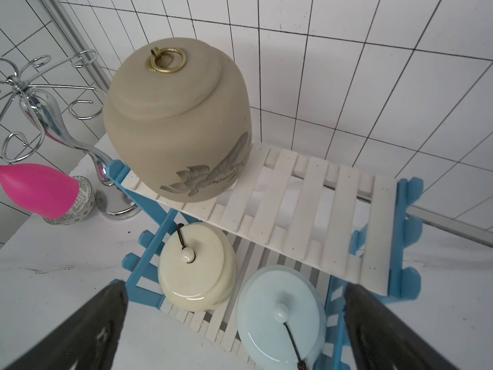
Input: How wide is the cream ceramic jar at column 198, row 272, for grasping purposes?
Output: 11.8 centimetres.
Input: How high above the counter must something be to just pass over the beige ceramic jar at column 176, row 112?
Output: 40.0 centimetres.
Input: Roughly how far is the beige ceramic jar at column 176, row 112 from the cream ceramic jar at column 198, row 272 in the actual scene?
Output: 25.7 centimetres.
